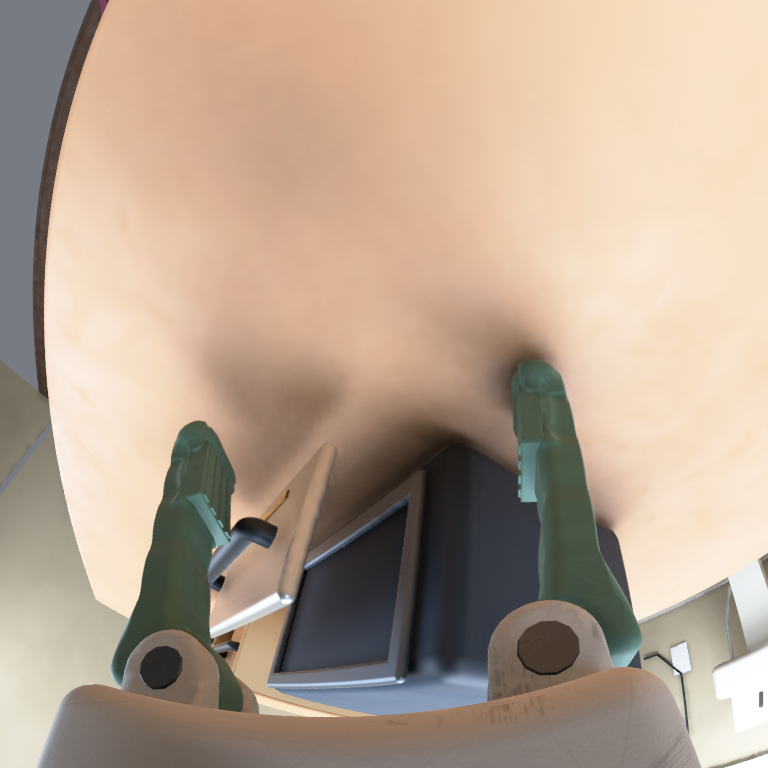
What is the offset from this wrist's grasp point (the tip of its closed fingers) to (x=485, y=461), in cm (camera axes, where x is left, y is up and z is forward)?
(-4.5, -1.4, 0.9)

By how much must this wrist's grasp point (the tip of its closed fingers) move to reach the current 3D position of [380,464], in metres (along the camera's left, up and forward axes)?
(-0.006, -0.019, 0.031)

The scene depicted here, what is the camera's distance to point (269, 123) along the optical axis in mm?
90

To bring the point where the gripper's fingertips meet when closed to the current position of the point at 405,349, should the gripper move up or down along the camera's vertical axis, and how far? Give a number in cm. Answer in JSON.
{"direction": "up", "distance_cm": 2.6}

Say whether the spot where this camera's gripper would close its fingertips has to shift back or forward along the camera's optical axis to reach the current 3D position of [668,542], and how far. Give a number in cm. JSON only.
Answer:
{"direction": "forward", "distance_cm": 5.0}

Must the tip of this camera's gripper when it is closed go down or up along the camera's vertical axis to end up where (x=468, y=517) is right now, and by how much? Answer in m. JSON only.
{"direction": "down", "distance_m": 0.028}

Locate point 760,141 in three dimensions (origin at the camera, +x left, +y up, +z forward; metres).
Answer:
(-0.111, 0.072, 0.064)

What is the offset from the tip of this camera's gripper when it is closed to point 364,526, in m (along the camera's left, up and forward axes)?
(0.001, -0.045, 0.025)

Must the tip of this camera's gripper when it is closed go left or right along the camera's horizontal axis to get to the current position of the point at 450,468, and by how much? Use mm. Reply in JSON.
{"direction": "right", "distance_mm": 30}

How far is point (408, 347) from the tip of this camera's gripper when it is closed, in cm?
3.1

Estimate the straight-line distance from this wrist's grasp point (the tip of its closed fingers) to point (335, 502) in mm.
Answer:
71

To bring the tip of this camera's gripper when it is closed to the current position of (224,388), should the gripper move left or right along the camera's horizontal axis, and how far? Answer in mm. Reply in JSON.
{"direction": "left", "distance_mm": 57}

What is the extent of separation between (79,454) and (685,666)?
2.988 meters

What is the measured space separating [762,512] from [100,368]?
0.383 m

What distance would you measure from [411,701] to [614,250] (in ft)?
0.532

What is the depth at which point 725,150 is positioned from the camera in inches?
2.77

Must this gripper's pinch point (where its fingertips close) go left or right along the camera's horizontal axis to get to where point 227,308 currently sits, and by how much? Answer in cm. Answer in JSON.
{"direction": "left", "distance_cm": 4.7}

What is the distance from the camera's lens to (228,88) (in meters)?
0.083

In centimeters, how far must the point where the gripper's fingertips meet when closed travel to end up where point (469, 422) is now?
4.0

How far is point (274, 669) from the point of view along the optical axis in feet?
0.497
